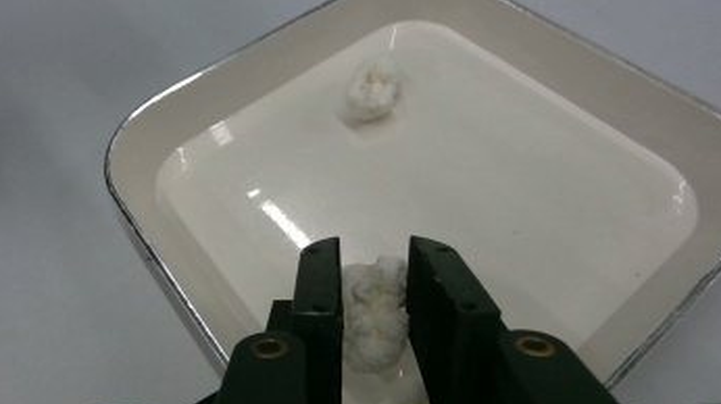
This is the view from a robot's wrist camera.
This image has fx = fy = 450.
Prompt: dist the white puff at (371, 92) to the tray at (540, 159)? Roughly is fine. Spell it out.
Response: Six centimetres.

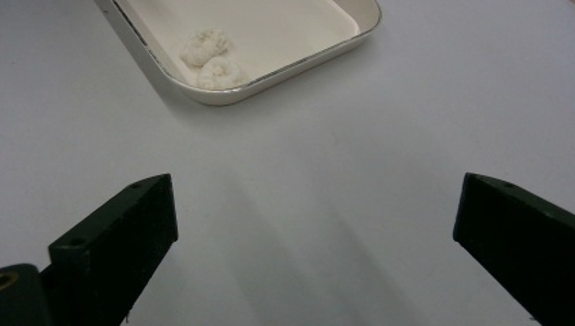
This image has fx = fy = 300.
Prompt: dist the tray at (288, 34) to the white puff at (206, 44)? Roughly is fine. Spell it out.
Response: Six centimetres.

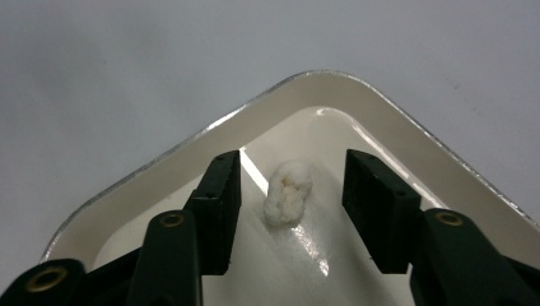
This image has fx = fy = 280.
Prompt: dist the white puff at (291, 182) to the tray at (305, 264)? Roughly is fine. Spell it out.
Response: Three centimetres.

